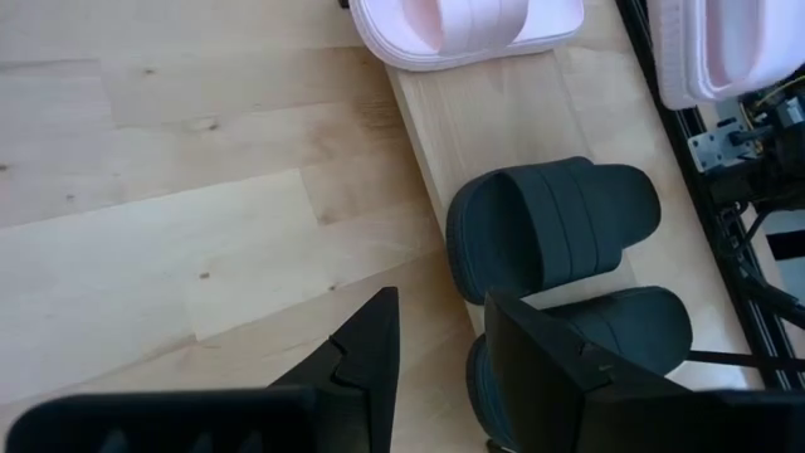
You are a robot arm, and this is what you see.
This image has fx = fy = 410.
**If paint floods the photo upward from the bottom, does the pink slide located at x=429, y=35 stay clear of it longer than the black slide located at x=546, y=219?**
yes

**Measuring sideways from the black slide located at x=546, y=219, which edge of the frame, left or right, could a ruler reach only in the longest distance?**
left

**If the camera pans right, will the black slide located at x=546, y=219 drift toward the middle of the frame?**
yes

